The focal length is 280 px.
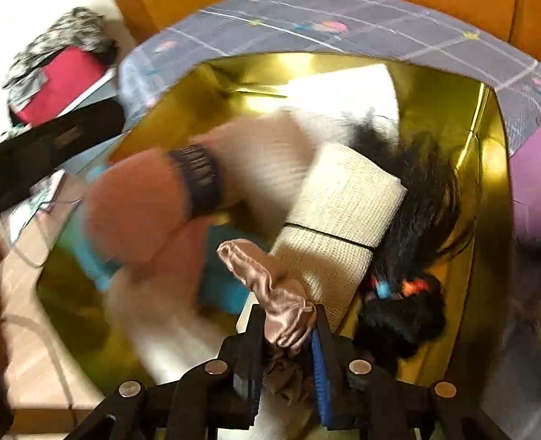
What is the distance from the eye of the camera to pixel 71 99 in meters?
1.023

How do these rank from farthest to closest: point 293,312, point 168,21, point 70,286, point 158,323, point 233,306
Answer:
point 168,21, point 70,286, point 233,306, point 158,323, point 293,312

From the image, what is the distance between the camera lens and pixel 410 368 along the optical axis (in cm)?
11.8

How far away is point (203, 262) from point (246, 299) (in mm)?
37

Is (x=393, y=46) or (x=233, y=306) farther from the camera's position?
(x=393, y=46)

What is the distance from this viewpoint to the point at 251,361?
7.9 cm

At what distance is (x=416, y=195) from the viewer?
0.121m

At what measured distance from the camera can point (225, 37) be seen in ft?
1.381

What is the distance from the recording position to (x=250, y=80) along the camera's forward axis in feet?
0.878

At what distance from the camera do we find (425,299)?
101 millimetres

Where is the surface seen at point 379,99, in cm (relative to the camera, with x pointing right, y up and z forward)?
(8.4, 9.6, 19.7)

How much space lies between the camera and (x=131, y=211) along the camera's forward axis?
0.424ft

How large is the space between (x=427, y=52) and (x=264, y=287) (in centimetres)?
34.0

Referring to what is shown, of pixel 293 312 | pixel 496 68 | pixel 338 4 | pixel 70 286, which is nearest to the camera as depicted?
pixel 293 312

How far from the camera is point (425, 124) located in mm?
196

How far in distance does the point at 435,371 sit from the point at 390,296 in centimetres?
5.5

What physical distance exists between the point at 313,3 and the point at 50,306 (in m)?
0.632

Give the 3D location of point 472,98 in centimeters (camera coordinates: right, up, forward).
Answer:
(14.8, 9.4, 15.7)

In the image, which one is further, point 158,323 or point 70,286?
point 70,286

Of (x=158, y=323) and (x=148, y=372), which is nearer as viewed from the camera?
(x=158, y=323)

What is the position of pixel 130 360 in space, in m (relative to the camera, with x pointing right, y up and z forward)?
(-0.099, -0.096, 0.163)

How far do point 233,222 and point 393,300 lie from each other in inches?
4.52

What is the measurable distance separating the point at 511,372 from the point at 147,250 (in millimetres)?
212
